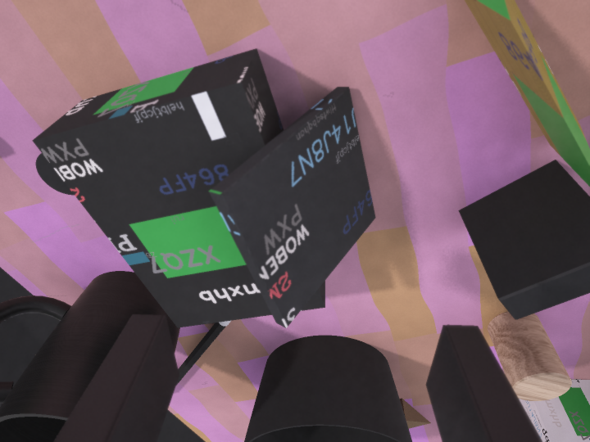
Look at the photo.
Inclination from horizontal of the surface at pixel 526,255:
90 deg
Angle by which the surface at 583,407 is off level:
90 deg
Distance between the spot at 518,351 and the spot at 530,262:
9.9 centimetres
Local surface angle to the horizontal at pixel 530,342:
90 deg
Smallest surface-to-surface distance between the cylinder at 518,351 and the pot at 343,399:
6.5 centimetres
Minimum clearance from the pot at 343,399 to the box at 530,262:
10.6 centimetres
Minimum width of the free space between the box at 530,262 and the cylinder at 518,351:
7.6 centimetres
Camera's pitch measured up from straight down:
39 deg
